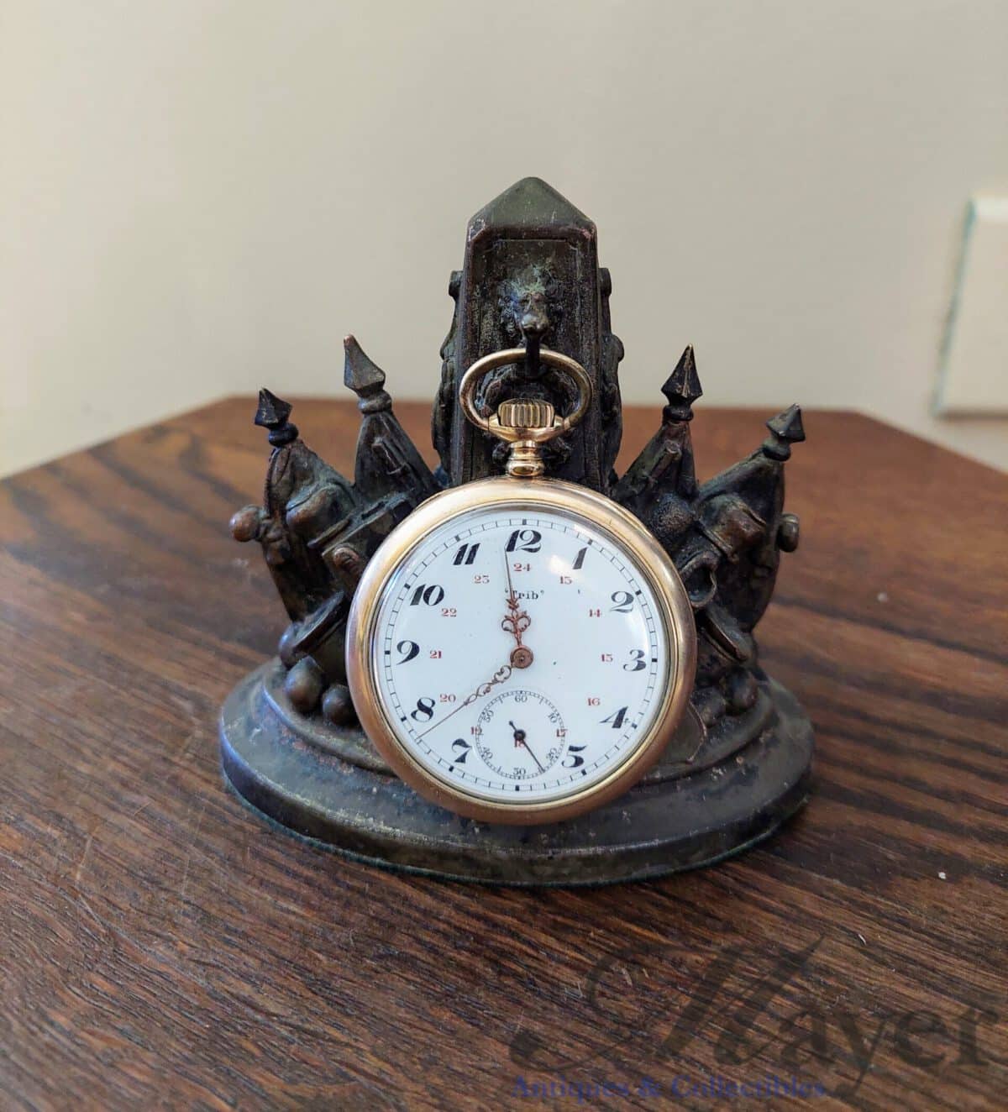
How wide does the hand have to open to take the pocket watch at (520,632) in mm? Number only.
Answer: 49
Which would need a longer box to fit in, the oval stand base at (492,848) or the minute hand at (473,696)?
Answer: oval stand base
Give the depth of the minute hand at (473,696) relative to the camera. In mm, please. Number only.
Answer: 244
